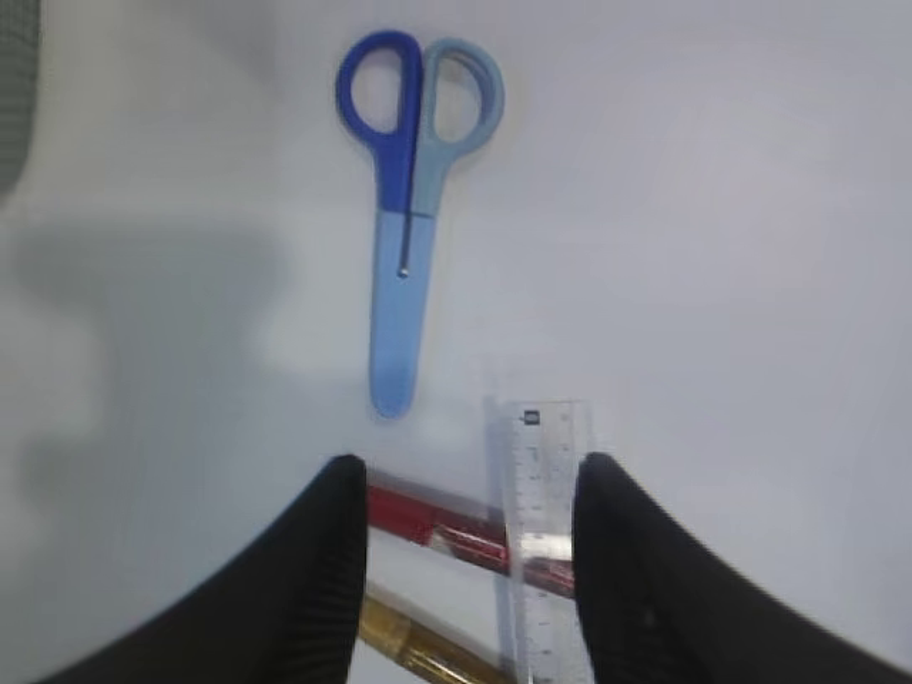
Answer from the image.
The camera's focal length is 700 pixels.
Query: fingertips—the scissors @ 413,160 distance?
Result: It's 13.3cm.
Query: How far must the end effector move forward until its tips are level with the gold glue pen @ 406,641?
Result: About 8.6cm.
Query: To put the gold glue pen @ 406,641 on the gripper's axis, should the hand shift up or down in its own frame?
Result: Move down.
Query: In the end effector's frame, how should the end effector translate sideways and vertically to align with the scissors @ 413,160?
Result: Go 1.7cm left and 4.0cm up.
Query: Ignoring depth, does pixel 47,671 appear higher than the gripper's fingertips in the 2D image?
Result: No.
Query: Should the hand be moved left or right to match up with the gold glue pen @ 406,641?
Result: Left.
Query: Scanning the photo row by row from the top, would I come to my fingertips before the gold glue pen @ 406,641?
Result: Yes.
